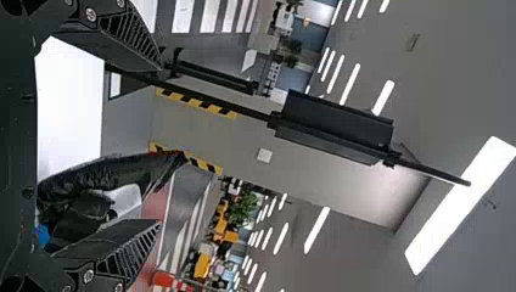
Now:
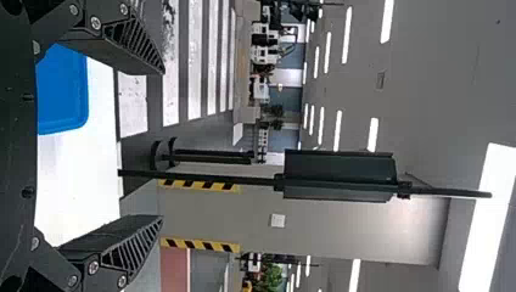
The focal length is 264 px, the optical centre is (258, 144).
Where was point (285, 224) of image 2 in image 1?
[270, 160]
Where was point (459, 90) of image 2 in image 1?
[488, 75]
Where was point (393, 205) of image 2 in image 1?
[376, 169]
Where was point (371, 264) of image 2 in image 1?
[338, 215]
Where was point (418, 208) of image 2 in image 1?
[397, 178]
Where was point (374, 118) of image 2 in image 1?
[390, 81]
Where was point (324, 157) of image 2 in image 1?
[327, 108]
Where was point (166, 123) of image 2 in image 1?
[175, 30]
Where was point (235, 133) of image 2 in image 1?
[246, 59]
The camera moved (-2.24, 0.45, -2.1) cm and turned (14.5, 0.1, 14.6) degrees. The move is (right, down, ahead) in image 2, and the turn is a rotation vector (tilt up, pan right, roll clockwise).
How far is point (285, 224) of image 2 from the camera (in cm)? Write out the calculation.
Match in image 1: (270, 160)
Lens distortion: small
With the camera's turn undone = (270, 160) rotated by (-14.5, -0.1, -14.6) degrees = (283, 225)
Disparity in x = 283 - 285 = -2 px, too small to triangulate
Depth by eye ≈ 238.9 cm
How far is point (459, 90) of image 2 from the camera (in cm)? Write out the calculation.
Match in image 1: (488, 75)
Lens distortion: small
With the camera's turn undone = (488, 75) rotated by (-14.5, -0.1, -14.6) degrees = (459, 91)
Disparity in y = 91 - 90 = 1 px, too small to triangulate
Depth by eye ≈ 224.1 cm
